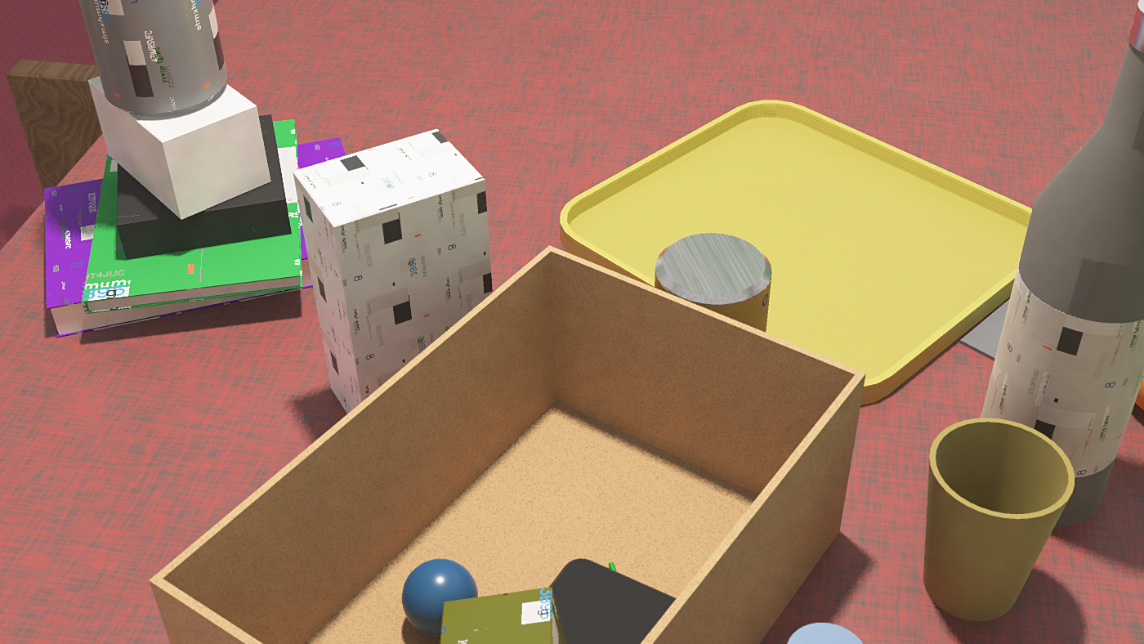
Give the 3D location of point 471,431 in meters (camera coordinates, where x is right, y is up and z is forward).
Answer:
(-0.058, -0.063, 0.761)

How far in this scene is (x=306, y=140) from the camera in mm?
1090

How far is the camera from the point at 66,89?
1885 mm

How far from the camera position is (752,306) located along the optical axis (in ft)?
2.411

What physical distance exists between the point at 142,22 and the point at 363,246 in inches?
9.24

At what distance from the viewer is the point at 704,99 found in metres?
1.132

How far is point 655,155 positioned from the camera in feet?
3.391

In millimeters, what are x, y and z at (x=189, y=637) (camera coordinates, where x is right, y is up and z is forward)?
(-170, -140, 586)

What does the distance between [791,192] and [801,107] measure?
0.108 meters

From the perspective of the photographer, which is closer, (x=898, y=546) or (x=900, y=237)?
(x=898, y=546)

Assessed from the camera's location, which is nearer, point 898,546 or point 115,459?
point 898,546

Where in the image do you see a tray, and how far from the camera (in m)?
(825,230), 0.974 m

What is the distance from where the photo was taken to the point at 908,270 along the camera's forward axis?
36.84 inches

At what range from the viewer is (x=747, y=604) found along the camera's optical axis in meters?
0.647

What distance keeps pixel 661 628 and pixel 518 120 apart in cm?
63.6

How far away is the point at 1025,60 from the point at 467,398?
0.690 metres

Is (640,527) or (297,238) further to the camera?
(297,238)

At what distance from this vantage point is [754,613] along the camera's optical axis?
66.4 centimetres

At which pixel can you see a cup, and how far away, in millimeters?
(980, 540), 654 millimeters
